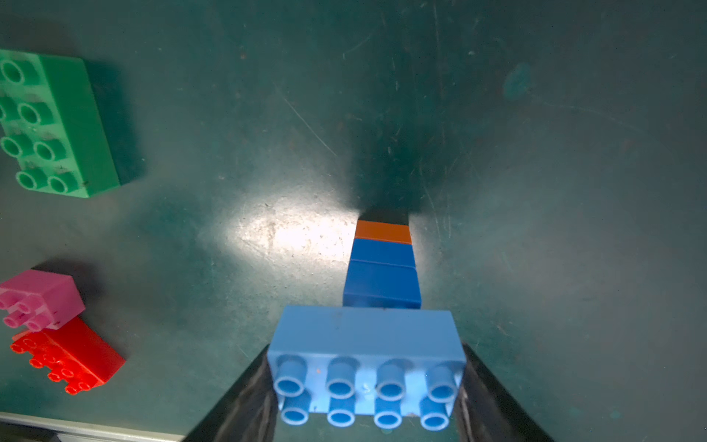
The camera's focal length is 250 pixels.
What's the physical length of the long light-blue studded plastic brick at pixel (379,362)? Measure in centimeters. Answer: 6.3
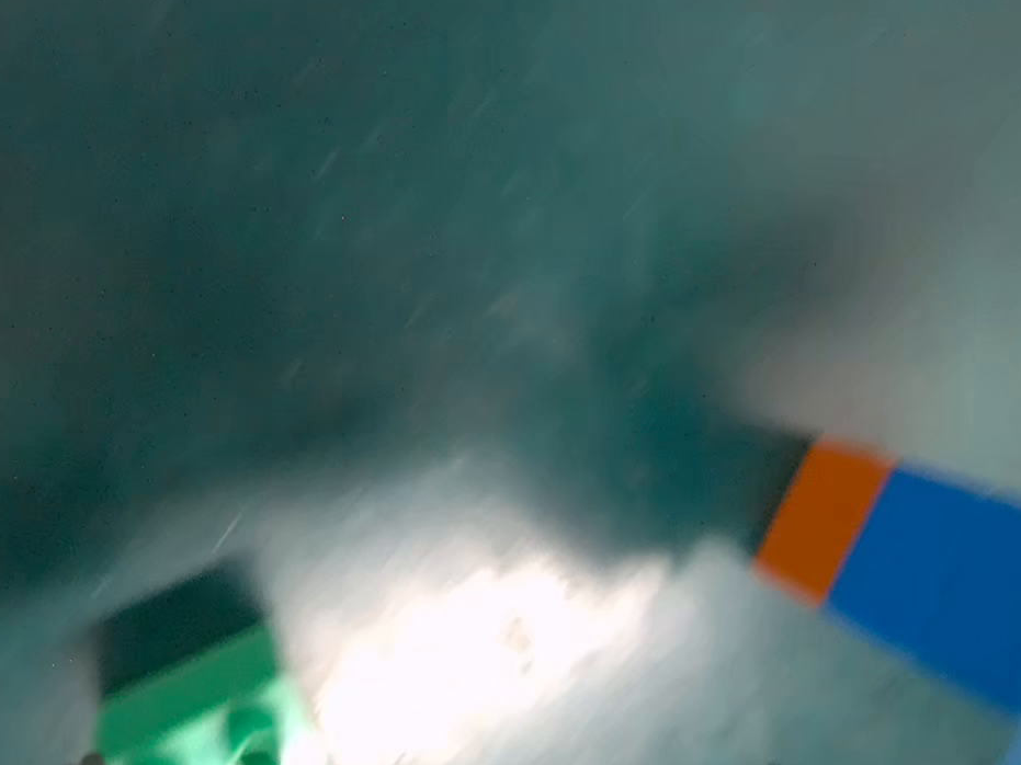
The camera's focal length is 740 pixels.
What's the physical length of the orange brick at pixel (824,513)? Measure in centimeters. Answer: 3.1
